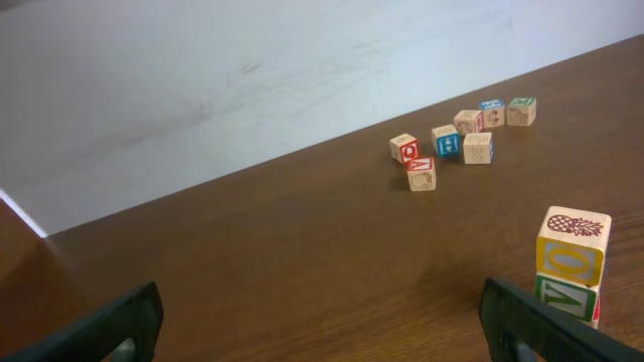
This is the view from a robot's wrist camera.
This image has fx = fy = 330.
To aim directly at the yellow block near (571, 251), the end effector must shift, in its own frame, down.
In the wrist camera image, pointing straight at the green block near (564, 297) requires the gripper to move down.
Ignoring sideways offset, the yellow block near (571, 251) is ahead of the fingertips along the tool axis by 76 millimetres.
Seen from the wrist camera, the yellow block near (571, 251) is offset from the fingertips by 140 millimetres right.
